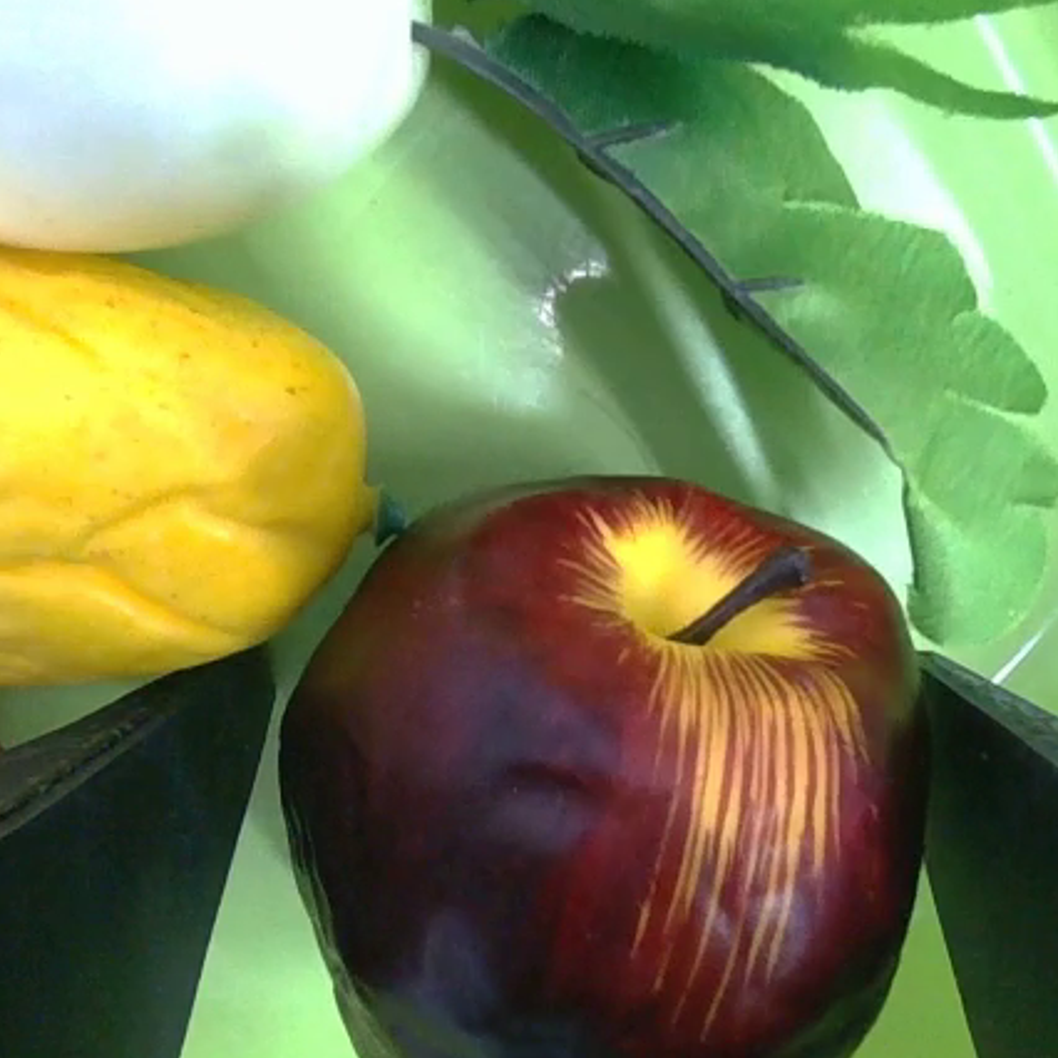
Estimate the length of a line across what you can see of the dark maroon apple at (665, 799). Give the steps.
Real span ≈ 6.8 cm
Endpoints: (284, 799), (925, 799)
Span in pixels = 925 - 284 = 641 px
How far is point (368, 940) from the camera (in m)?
0.102
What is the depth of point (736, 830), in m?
0.096
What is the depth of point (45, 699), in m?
0.143
